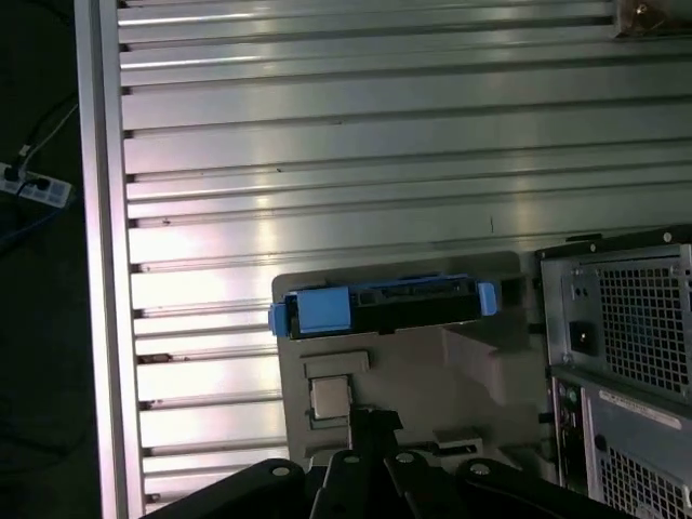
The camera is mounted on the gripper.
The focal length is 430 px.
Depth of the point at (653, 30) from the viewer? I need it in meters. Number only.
0.388
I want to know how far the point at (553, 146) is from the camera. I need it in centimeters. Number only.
38.8
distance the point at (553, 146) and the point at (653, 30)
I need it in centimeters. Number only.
14.1
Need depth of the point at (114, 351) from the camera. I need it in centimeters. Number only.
37.4
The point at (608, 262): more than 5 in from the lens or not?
Yes.
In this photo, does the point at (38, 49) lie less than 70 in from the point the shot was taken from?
Yes.
